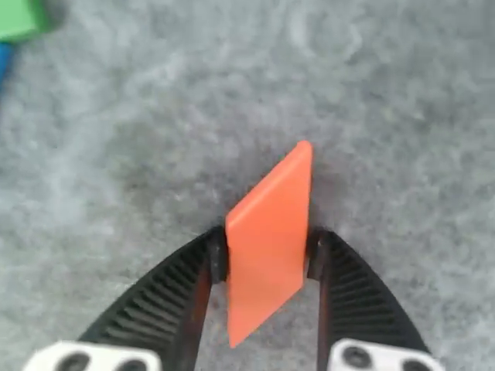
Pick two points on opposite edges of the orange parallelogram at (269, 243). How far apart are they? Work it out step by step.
Real span ≈ 2.6 cm
Edge pixels: (227, 240), (305, 246)
Span in the image = √((305 - 227)² + (246 - 240)²) = 78 px
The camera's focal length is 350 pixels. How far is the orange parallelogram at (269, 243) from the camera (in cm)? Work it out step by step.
Distance = focal length × real span / span in the image = 350 × 2.6 / 78 = 11.7 cm
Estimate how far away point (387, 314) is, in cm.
8.7
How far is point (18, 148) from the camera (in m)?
0.105
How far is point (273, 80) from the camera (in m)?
0.104
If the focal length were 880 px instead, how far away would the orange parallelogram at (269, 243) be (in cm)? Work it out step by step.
Distance = focal length × real span / span in the image = 880 × 2.6 / 78 = 29.3 cm
